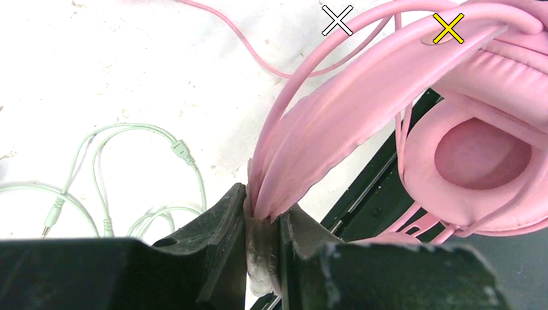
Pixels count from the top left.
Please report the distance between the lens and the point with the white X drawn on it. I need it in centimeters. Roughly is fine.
32
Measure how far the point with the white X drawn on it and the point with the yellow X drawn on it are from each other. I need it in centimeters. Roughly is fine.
25
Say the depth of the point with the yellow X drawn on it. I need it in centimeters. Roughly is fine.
10
